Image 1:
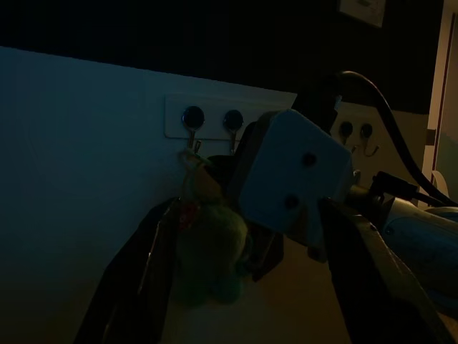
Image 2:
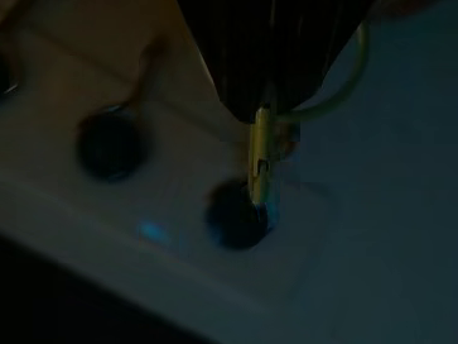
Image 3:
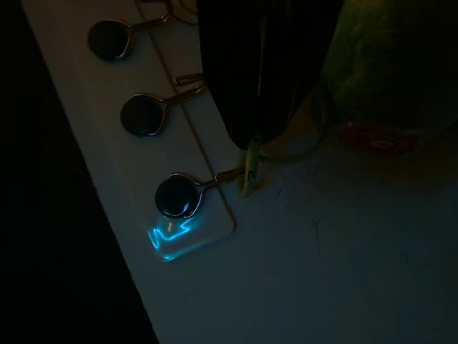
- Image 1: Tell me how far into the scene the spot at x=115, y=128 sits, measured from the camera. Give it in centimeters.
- 22.1 cm
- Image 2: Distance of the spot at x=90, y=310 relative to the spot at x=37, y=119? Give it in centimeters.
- 6.2 cm
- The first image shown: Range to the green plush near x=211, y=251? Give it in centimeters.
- 23.5 cm
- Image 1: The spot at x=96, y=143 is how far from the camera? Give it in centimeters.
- 21.4 cm
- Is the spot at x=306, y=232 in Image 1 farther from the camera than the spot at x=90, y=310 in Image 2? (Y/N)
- N
